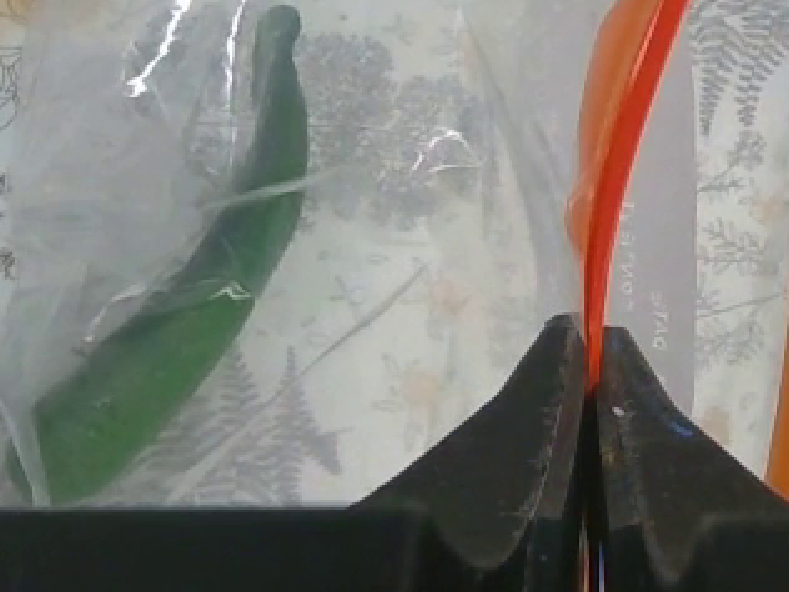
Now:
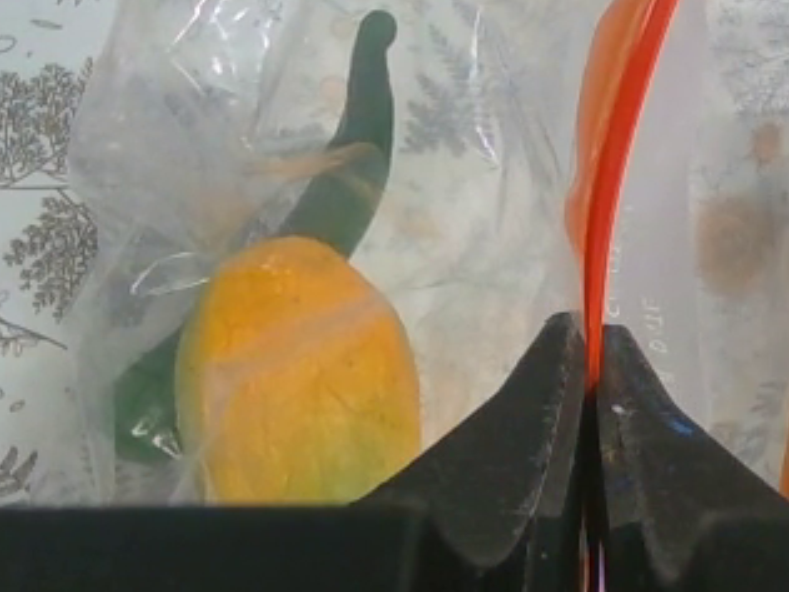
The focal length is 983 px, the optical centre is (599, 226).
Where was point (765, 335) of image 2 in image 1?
out of view
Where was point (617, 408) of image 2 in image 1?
on the gripper
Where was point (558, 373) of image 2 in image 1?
on the gripper
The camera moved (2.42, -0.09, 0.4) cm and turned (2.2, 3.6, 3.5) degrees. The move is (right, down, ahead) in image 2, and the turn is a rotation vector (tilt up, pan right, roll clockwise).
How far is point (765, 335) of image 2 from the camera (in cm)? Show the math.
Match in image 1: out of view, so can't triangulate
Depth ≈ 45.6 cm
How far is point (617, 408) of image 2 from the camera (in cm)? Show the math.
Match in image 1: it moves with the camera, so can't triangulate
Depth ≈ 10.4 cm
